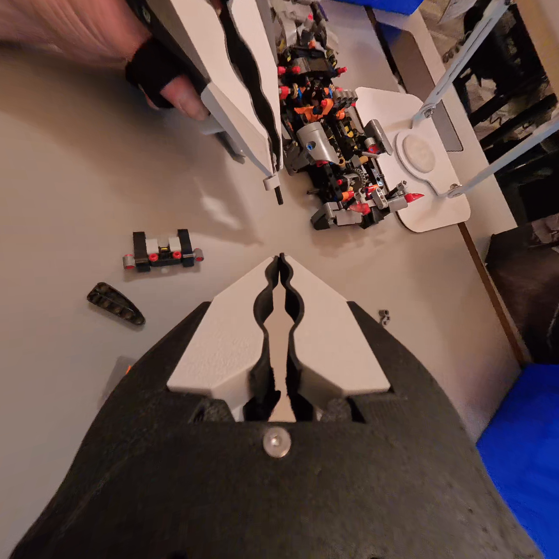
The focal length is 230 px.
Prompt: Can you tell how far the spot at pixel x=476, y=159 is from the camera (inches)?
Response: Around 17.0 in.

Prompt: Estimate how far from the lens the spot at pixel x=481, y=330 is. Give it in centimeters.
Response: It's about 32.2 cm away.

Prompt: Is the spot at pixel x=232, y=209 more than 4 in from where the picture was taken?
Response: yes

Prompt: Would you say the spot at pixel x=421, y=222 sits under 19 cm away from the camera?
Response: no

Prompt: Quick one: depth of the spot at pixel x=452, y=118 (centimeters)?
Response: That's 43.3 cm.

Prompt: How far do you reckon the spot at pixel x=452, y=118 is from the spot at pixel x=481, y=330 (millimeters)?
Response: About 386 mm, straight-line.

